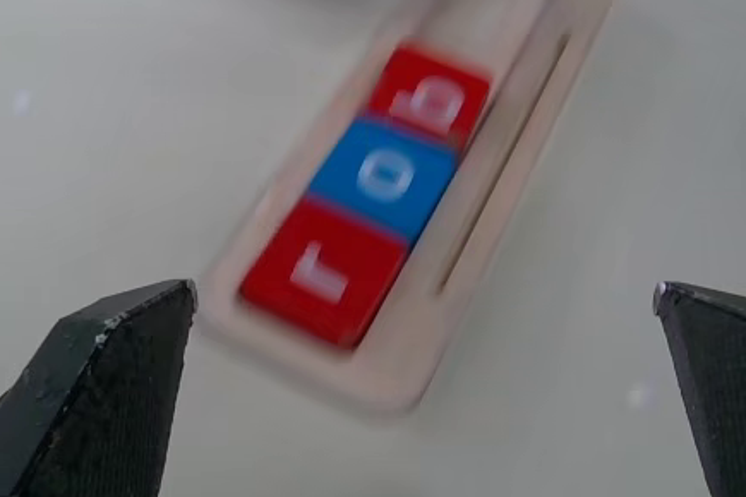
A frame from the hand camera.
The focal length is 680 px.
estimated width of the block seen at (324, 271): 32 millimeters
